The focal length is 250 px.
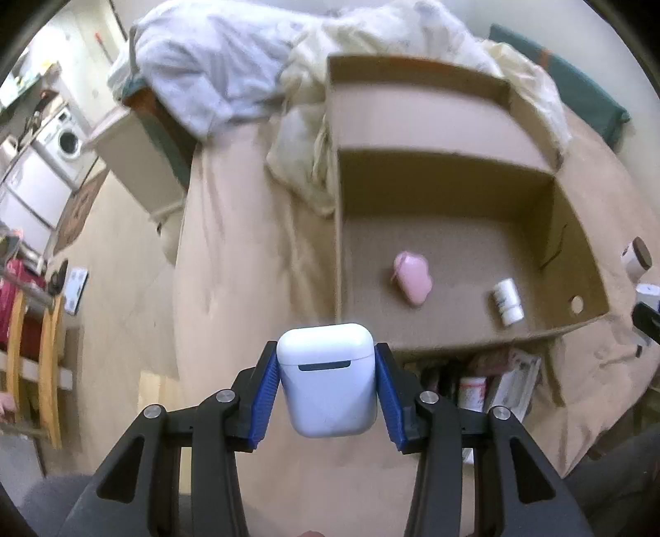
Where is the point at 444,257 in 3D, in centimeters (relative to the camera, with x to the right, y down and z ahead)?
(14.3, -2.9, 28.7)

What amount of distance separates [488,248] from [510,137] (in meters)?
0.162

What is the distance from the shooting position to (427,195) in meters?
0.286

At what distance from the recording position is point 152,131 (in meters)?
0.345

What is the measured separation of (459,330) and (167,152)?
1.930ft

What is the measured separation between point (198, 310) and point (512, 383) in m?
0.380

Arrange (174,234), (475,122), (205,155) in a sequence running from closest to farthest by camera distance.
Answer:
(475,122)
(205,155)
(174,234)

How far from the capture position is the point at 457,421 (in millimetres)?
62

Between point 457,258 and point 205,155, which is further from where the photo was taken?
point 205,155

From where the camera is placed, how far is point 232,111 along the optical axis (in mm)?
371

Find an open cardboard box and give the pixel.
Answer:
(586,264)

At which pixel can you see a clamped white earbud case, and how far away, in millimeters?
(328, 380), 99 millimeters

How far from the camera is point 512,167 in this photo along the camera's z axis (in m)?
0.222

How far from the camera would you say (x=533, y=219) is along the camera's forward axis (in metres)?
0.263

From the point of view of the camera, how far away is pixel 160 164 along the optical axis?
24.46 inches

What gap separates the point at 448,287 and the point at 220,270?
0.911 feet

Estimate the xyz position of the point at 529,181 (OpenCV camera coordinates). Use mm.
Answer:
(262, -130, 234)

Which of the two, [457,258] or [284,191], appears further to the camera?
[284,191]

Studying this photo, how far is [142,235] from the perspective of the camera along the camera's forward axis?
0.999m
